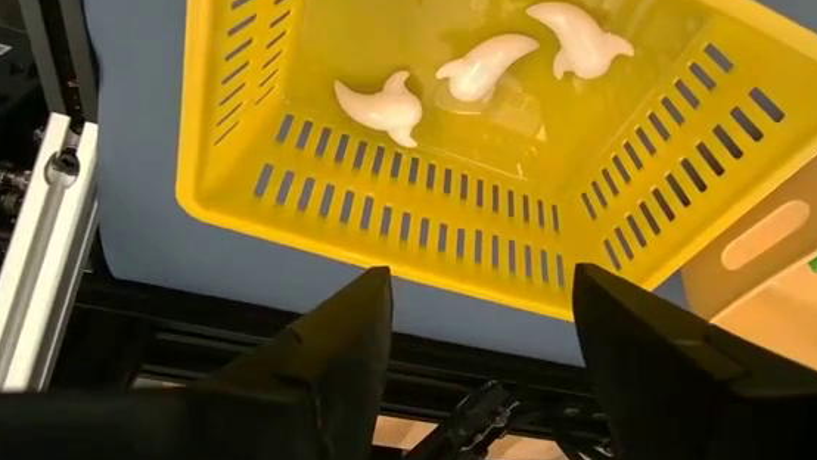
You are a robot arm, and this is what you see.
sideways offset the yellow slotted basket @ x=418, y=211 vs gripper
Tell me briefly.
2.0cm to the left, more or less.
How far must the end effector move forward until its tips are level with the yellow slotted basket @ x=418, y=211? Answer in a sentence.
The yellow slotted basket @ x=418, y=211 is 6.5cm ahead.
